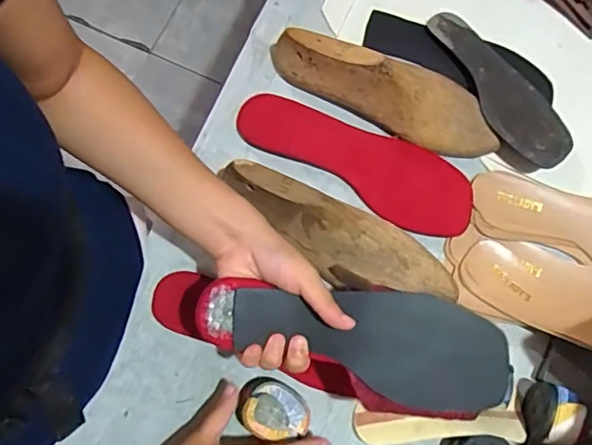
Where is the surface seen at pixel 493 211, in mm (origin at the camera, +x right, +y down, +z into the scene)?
(197, -11, 587)

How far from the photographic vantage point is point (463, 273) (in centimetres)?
57.2

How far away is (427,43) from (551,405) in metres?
0.378

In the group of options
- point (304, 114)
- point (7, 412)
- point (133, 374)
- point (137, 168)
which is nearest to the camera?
point (7, 412)

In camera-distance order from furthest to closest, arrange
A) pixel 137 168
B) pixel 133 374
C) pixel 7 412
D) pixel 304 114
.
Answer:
pixel 304 114 > pixel 133 374 > pixel 137 168 > pixel 7 412

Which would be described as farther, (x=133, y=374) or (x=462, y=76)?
(x=462, y=76)

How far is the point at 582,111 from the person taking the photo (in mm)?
622

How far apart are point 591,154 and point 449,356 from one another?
305mm

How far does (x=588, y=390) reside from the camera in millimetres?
538

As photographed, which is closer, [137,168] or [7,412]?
[7,412]

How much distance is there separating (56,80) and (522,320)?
446 mm

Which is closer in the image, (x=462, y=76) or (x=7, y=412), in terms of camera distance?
(x=7, y=412)

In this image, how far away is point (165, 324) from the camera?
0.546 meters

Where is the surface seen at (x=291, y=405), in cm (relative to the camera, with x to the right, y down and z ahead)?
(-0.4, 15.7, 50.9)

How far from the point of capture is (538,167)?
0.573 m

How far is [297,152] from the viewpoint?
0.590m

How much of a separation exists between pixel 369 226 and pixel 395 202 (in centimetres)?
5.9

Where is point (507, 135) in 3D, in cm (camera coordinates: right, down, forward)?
(20.6, -8.5, 57.6)

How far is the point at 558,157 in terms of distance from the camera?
57.1 centimetres

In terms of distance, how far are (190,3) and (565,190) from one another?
120.6cm

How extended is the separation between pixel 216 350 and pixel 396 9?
406mm

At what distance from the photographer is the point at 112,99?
0.446m

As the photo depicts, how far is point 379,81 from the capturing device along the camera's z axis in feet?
1.819
